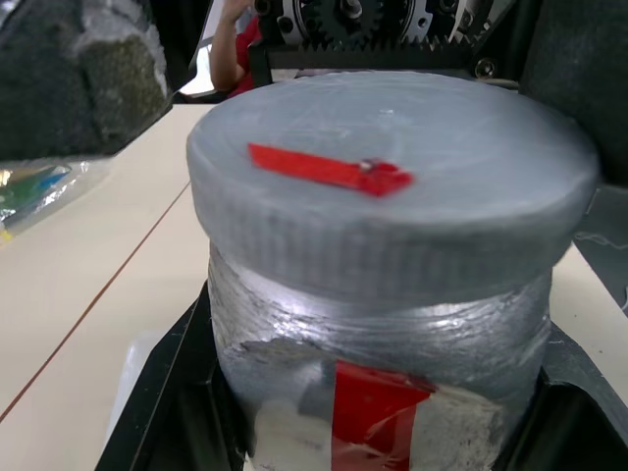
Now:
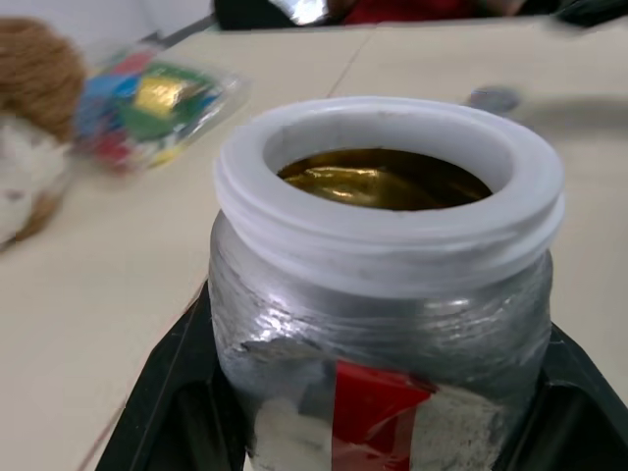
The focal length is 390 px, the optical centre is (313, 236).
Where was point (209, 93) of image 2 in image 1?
[50, 174]
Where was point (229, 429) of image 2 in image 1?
on the gripper
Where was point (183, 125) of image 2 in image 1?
[12, 210]
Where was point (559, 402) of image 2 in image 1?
on the gripper
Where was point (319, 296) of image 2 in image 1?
moved
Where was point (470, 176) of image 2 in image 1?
out of view
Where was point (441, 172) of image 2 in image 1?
out of view
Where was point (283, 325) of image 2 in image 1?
moved
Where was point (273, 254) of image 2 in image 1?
moved
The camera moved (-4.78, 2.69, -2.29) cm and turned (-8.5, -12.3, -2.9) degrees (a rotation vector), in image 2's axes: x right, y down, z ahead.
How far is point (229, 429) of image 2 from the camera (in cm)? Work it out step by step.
Match in image 1: it moves with the camera, so can't triangulate
Estimated depth ≈ 6.3 cm
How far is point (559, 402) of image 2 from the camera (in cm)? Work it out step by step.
Match in image 1: it moves with the camera, so can't triangulate
Estimated depth ≈ 5.9 cm
